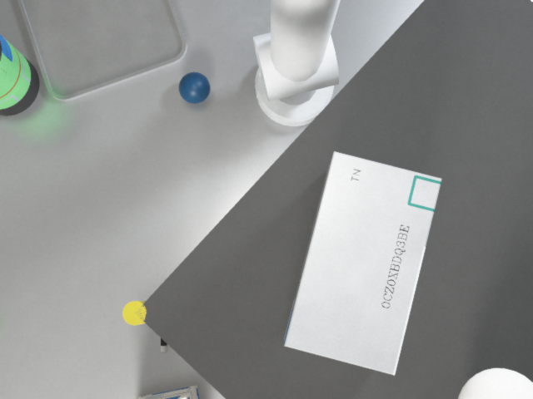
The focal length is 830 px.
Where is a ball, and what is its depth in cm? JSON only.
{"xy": [194, 87], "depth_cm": 109.8}
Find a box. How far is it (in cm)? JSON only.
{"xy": [362, 263], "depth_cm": 50.5}
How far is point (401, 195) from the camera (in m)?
0.51
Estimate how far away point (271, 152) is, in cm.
112.9
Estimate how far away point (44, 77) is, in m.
1.14
